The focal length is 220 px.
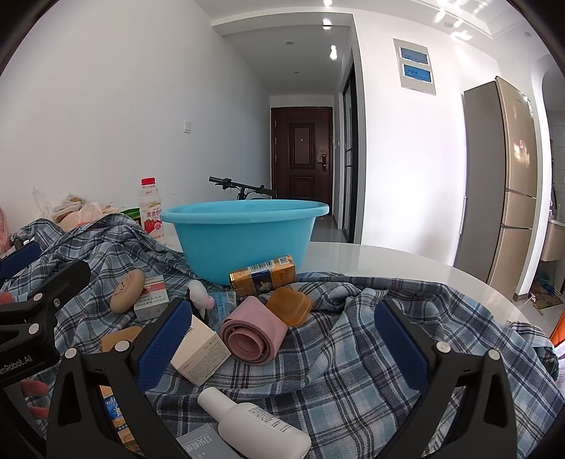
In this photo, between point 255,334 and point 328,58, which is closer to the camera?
point 255,334

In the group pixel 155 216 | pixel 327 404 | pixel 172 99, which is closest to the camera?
pixel 327 404

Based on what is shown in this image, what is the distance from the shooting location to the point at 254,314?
0.21 m

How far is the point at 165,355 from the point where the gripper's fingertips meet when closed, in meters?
0.08

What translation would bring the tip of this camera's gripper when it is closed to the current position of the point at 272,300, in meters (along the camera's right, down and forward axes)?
(-0.013, 0.047, 0.146)

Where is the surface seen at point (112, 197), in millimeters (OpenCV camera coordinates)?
(-774, -182, 762)

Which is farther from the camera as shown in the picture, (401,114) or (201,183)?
(201,183)

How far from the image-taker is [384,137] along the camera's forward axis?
1.33m

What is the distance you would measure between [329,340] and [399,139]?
1609 mm

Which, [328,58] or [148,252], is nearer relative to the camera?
[148,252]

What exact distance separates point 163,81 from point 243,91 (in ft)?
5.39

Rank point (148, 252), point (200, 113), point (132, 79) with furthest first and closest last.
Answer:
point (200, 113)
point (132, 79)
point (148, 252)

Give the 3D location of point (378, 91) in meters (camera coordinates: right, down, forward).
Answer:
(0.712, -1.070, 1.219)

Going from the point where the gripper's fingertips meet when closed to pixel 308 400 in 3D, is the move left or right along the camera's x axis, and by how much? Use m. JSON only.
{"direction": "right", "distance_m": 0.023}

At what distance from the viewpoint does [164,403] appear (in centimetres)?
12.4

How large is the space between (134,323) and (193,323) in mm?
139

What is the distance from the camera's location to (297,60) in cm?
217.9

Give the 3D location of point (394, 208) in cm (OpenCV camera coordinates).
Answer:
(86.0, -21.5, 147.7)

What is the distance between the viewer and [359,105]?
4.671ft

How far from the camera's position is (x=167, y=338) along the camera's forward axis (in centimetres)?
7.6

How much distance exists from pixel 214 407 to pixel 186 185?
1.52 metres

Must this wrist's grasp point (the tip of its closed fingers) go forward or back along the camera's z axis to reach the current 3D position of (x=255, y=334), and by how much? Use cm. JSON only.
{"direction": "forward", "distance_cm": 5.7}

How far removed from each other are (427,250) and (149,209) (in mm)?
1893

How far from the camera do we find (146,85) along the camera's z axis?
0.79 metres

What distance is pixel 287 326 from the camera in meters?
0.24

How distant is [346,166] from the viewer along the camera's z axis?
2918 millimetres

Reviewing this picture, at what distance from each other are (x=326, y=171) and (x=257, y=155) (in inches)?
58.99
